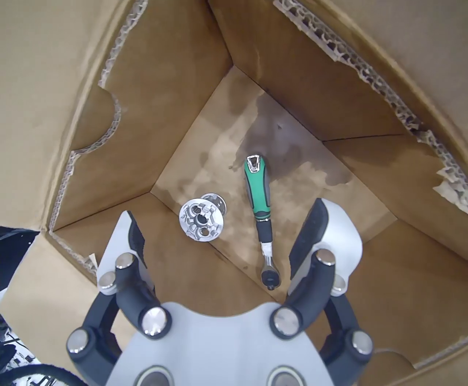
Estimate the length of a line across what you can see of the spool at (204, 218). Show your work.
Real size ≈ 5.7 cm
Edges: (197, 198), (212, 240)
Size in pixels = sqrt((212 - 197)^2 + (240 - 198)^2) = 45 px
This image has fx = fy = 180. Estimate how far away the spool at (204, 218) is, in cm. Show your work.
Depth = focal length * real size / size in pixels = 180 * 5.7 / 45 = 22.8 cm
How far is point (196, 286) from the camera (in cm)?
21.5
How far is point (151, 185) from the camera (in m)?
0.273
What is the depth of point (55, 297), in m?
0.141
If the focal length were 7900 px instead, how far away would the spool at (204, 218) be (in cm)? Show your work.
Depth = focal length * real size / size in pixels = 7900 * 5.7 / 45 = 1000.7 cm
